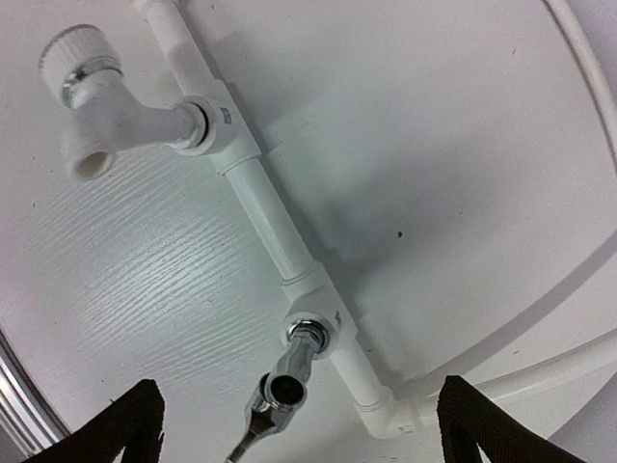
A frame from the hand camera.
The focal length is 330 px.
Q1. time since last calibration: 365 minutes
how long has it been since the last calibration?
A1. 365 minutes

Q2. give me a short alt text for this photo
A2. two faucets fitted to a white pipe on a pale surface, seen from above a gripper.

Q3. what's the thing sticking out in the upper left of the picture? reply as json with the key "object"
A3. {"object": "faucet"}

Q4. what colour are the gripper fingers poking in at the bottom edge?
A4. black

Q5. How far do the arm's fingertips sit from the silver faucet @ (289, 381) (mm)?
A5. 73

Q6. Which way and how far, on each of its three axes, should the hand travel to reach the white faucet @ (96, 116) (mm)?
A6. left 80 / up 80 / forward 52

